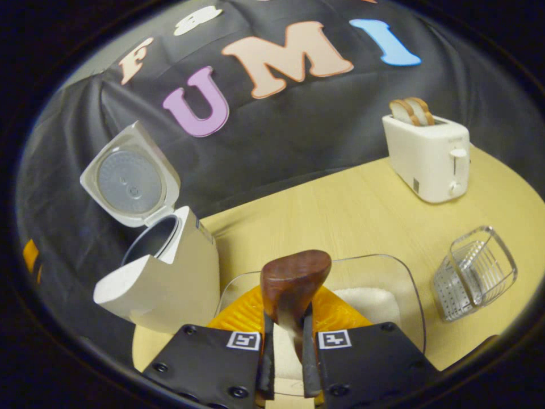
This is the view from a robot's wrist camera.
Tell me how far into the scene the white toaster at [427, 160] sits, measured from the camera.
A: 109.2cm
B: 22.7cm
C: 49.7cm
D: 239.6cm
B: 22.7cm

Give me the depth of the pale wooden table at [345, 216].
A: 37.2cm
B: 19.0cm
A: 37.2cm

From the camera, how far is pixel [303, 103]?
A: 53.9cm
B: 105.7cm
A: 53.9cm

